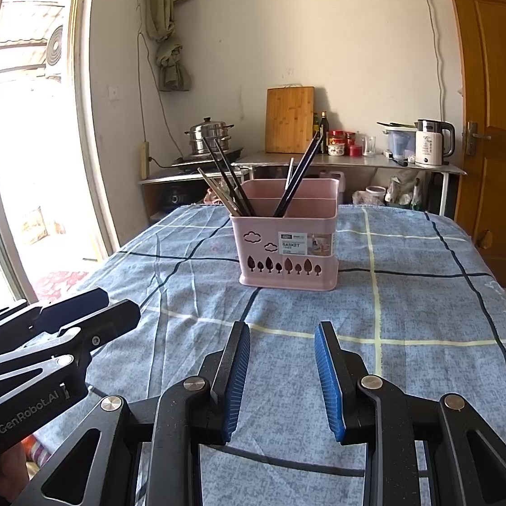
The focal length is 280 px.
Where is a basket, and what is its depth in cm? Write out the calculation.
Location: (287, 252)
Opposite edges: (234, 234), (334, 234)
Size in pixels = 334 - 234 = 100 px
Physical size ≈ 13.9 cm
Depth = focal length × physical size / size in pixels = 280 × 13.9 / 100 = 38.9 cm
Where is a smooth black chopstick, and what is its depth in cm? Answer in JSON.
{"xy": [240, 190], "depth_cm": 40.4}
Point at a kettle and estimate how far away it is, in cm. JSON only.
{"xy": [428, 138], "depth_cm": 109.2}
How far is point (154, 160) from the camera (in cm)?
161.8
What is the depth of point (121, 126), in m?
1.30
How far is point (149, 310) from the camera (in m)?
0.37
